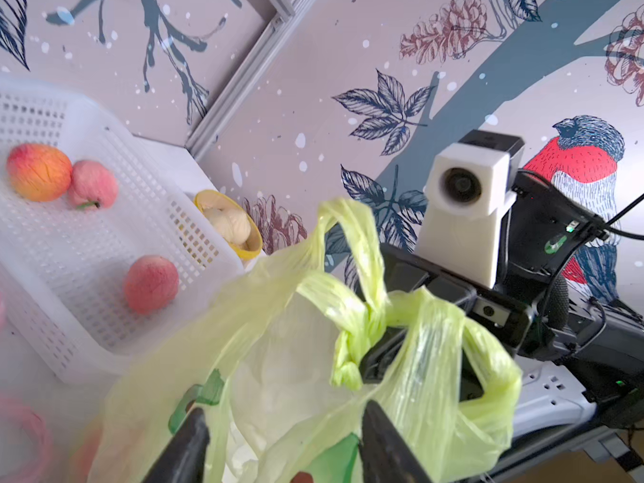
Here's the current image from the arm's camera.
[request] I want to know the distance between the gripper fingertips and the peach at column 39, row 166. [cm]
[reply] Right now, the peach at column 39, row 166 is 42.0 centimetres from the gripper tips.
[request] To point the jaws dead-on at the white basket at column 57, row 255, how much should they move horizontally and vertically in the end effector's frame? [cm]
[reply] To line the gripper up with the white basket at column 57, row 255 in its own frame, it should move 26.5 centimetres to the left and 10.4 centimetres down.
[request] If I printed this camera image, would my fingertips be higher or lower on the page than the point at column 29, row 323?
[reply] The fingertips are lower in the camera image.
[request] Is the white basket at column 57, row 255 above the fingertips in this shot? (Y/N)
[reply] Y.
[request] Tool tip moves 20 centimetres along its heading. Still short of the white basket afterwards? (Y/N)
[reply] Y
